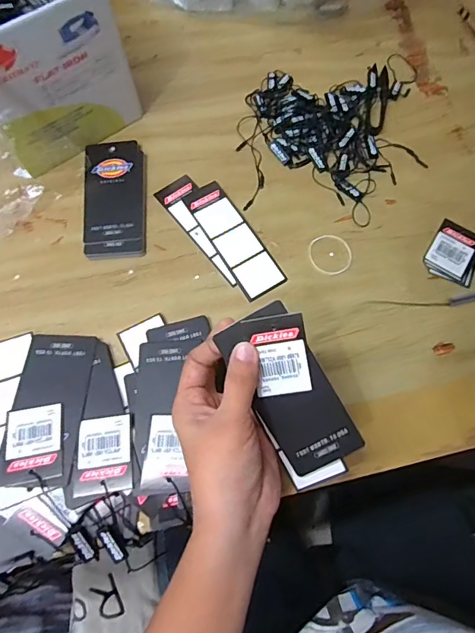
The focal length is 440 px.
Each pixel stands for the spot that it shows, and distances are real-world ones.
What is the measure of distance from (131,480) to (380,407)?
0.186 m

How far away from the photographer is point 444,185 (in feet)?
1.319

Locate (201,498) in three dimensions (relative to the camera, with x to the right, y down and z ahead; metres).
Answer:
(-0.019, 0.099, 0.248)

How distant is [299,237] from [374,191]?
0.291 feet

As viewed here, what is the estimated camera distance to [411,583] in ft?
1.742

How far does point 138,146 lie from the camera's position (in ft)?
1.379

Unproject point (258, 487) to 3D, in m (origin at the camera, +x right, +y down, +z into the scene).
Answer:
(0.012, 0.095, 0.250)

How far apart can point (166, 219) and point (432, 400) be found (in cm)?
27.0

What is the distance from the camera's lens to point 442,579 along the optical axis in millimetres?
525

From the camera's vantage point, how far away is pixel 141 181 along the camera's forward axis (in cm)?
40.7

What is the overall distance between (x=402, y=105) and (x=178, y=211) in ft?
0.854

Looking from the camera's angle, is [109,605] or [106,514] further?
[109,605]

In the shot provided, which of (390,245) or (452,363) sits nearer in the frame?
(452,363)

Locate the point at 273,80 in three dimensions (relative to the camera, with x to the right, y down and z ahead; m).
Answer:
(0.039, -0.248, 0.443)

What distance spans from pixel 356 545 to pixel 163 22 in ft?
2.183

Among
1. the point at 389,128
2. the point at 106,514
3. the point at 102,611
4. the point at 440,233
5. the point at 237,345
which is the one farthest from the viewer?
the point at 102,611

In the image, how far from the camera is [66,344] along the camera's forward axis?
0.350 meters

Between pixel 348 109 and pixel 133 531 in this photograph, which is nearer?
pixel 133 531

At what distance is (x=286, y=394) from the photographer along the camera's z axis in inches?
10.84

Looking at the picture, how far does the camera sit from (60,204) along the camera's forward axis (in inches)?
15.79

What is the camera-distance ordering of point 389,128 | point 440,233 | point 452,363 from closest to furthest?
point 452,363 → point 440,233 → point 389,128

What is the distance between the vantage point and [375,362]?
34.9cm

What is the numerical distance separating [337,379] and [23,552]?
24.3 cm
